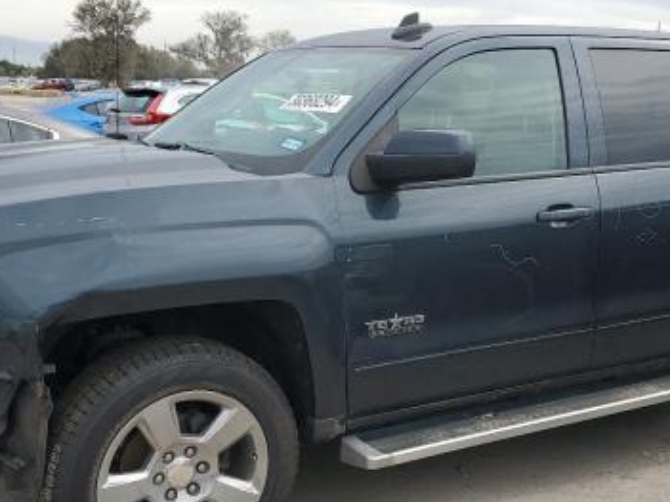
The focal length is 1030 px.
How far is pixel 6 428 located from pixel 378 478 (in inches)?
70.4

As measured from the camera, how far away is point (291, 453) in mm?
3573

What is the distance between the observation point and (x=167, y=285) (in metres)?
3.28

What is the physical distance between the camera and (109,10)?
56.2 metres

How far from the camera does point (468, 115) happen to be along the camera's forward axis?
404cm

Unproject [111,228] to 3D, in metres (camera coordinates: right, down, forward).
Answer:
(-0.69, -0.07, 3.27)

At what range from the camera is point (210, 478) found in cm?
347

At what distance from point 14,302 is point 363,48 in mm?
1917

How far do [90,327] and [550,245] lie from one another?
178 centimetres

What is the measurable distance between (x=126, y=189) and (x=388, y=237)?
36.2 inches

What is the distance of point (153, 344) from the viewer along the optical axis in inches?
135

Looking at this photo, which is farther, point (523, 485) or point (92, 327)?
point (523, 485)

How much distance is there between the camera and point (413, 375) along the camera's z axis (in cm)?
382

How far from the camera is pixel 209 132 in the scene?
436cm

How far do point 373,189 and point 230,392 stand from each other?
88 cm

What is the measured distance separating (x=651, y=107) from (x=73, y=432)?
2.84 metres

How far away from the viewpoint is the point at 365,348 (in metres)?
3.68

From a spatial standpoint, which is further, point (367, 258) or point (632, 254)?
point (632, 254)

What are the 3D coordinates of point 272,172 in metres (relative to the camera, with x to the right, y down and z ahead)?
(-0.22, -0.28, 3.72)

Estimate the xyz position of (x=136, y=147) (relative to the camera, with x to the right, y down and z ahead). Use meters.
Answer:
(-0.80, -0.41, 4.23)
